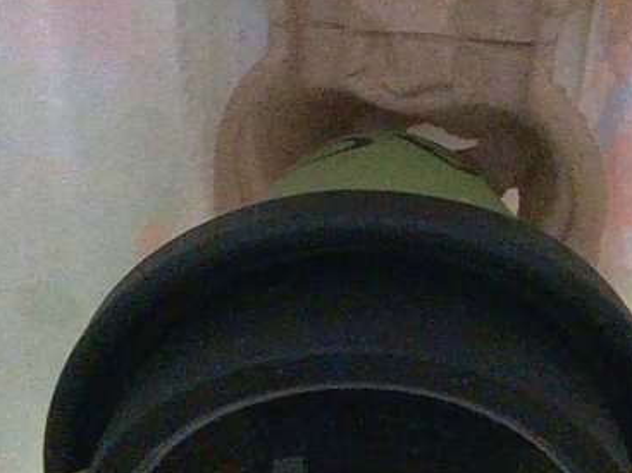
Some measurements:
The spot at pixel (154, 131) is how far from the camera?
Around 23 cm.
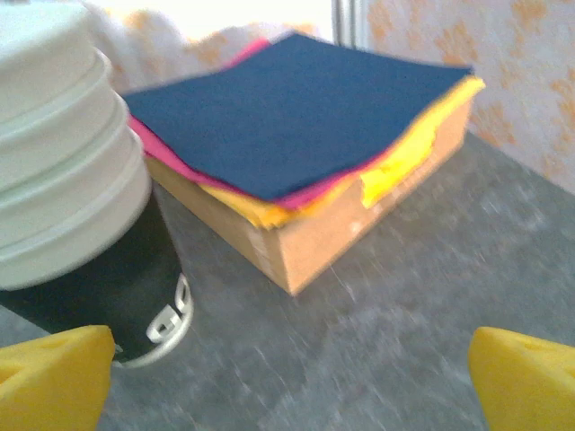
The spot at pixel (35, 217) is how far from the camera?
Around 12 cm.
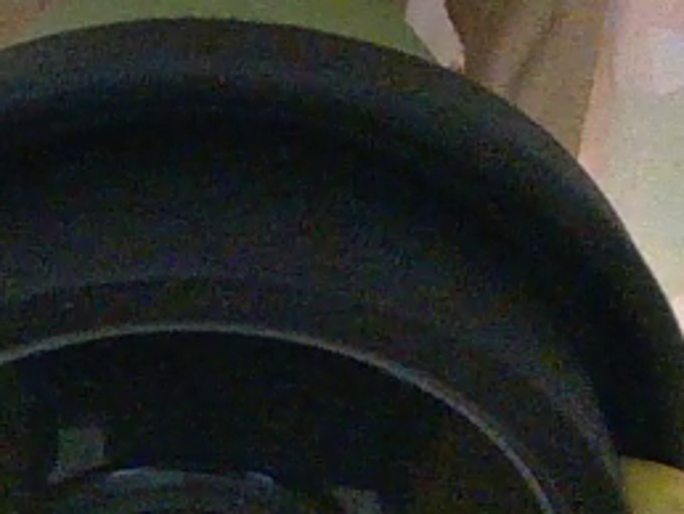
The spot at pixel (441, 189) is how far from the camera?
Around 9 cm.
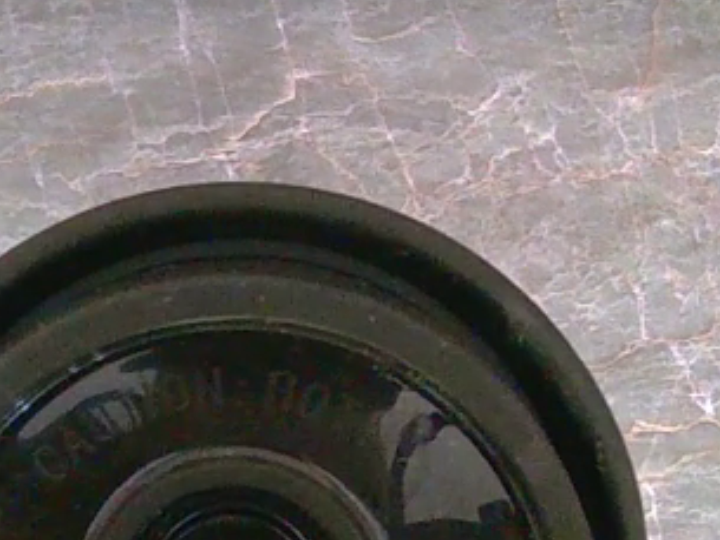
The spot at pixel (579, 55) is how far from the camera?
Around 21 cm.
